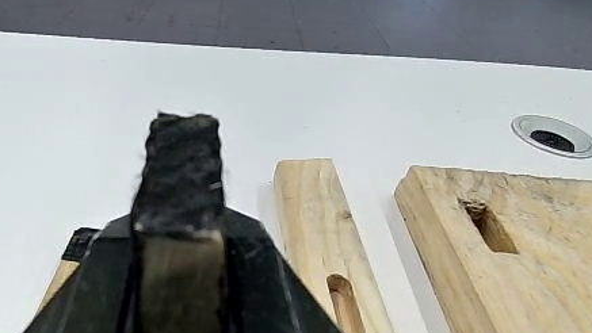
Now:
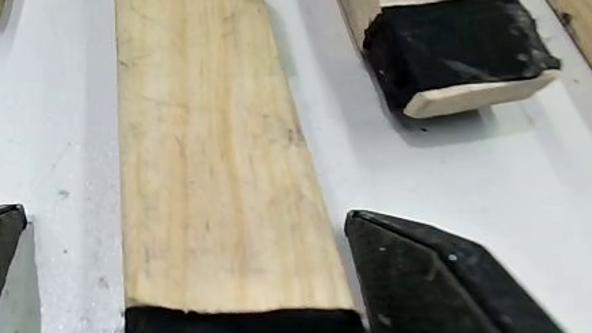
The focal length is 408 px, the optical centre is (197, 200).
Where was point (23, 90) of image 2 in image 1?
out of view
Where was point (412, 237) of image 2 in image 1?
on the gripper
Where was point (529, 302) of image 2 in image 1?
on the gripper
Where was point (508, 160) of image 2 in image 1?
out of view
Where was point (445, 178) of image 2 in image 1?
out of view
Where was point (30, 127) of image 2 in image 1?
out of view
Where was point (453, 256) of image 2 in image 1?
on the gripper
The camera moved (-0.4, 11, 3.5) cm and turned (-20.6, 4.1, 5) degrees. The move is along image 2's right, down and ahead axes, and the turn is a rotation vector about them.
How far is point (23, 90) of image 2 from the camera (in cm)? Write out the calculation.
In image 1: out of view, so can't triangulate
Depth by eye ≈ 11.4 cm
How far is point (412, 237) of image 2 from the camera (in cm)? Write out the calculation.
In image 1: it moves with the camera, so can't triangulate
Depth by eye ≈ 7.4 cm
